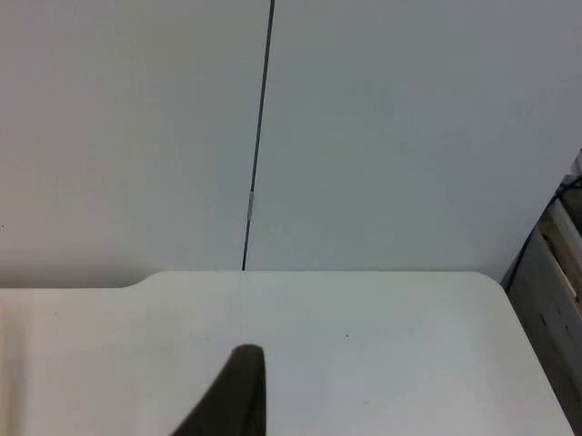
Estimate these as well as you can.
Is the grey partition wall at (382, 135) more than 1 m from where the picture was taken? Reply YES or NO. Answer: NO.
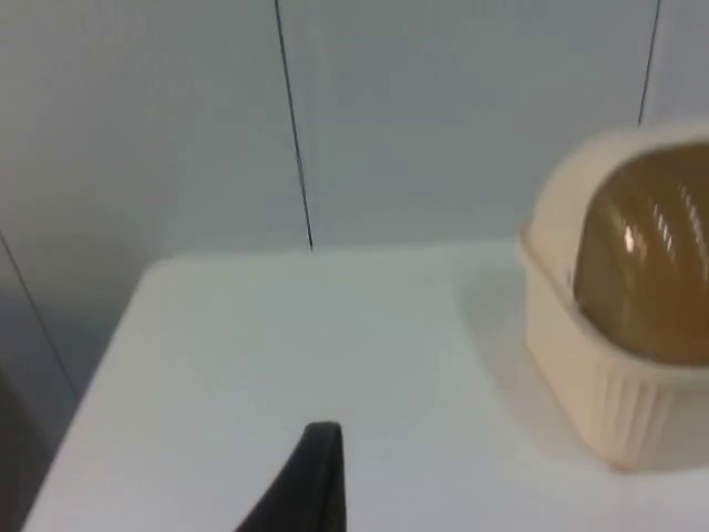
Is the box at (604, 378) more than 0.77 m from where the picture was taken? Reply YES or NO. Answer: NO.
